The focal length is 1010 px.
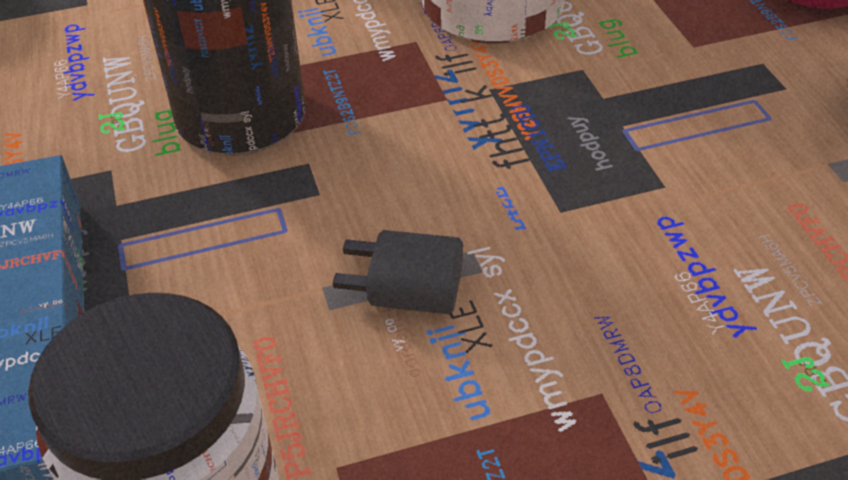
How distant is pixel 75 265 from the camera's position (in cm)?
48.0

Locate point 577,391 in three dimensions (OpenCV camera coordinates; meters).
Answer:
(0.067, 0.066, 0.442)

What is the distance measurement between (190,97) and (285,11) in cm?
6.7

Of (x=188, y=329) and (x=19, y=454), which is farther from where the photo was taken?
(x=19, y=454)

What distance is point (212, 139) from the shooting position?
0.543 m

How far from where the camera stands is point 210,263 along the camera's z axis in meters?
0.499

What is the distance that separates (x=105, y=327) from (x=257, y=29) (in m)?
0.216

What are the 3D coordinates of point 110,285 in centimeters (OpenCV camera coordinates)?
(-15.2, 2.2, 49.1)

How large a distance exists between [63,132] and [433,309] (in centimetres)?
25.1

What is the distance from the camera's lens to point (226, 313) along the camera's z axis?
1.564ft

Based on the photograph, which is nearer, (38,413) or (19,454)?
(38,413)

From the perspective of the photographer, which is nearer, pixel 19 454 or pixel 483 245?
pixel 19 454

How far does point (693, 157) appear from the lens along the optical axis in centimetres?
54.5

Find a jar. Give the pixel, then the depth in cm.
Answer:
(149, 396), 31.3 cm

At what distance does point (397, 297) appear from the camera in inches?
18.28

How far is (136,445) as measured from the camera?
301 millimetres

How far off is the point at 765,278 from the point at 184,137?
31.2 centimetres

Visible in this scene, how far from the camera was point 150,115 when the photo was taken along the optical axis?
22.85 inches
